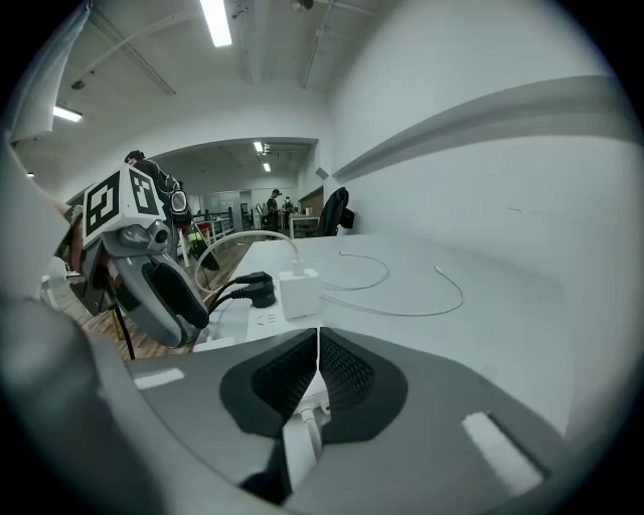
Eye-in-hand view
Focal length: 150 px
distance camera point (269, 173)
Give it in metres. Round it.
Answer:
4.71 m.
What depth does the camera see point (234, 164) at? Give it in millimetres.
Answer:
4296 mm.
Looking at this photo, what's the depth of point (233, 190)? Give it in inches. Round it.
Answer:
179 in.
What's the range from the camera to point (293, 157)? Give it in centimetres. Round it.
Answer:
472 cm.
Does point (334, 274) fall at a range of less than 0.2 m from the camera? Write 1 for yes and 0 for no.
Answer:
0
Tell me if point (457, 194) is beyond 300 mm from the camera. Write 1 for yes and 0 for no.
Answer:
1
